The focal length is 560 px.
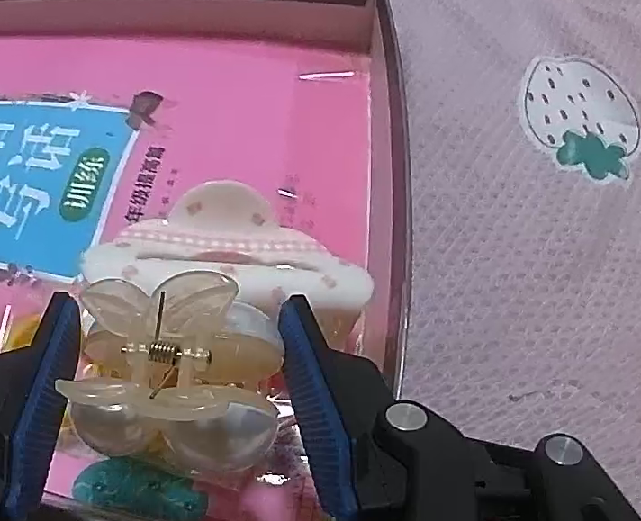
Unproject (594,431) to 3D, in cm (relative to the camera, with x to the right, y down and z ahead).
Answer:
(8.8, 5.5, 15.3)

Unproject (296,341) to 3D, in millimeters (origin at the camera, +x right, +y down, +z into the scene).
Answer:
(-4, 16, 107)

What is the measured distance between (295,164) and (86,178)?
0.080 meters

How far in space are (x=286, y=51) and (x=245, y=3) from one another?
3.0cm

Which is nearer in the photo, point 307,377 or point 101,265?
point 307,377

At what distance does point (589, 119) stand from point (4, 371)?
0.755ft

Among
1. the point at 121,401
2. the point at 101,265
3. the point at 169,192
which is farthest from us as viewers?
the point at 169,192

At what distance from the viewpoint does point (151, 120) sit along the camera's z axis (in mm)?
215

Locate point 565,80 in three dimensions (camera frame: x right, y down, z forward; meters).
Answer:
(0.117, -0.075, 0.229)

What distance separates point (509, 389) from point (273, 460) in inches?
2.86

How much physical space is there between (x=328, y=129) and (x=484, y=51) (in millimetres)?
88

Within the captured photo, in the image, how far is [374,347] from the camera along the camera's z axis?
5.81 inches

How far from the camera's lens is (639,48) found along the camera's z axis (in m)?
0.244

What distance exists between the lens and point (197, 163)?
8.06 inches

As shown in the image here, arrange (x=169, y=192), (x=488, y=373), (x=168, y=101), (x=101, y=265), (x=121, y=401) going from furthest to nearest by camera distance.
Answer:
(x=168, y=101) > (x=169, y=192) > (x=488, y=373) > (x=101, y=265) > (x=121, y=401)

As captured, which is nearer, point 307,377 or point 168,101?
point 307,377

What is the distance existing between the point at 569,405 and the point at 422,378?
0.049 m

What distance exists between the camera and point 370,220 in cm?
19.7

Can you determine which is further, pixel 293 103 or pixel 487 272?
pixel 293 103

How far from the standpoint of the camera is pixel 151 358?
0.103 metres

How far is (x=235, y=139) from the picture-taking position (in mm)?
213

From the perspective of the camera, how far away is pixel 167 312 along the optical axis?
0.110 m

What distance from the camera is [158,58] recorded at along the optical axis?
0.239 m
